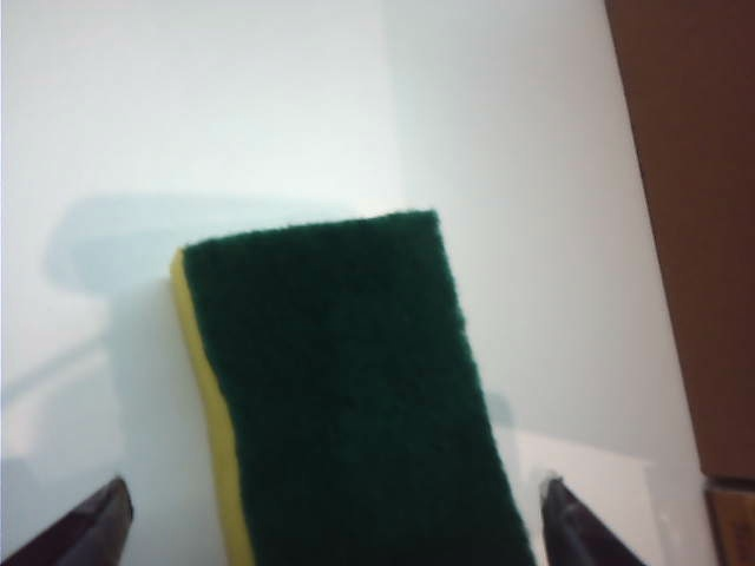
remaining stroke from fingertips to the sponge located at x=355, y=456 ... 1.0 inches.
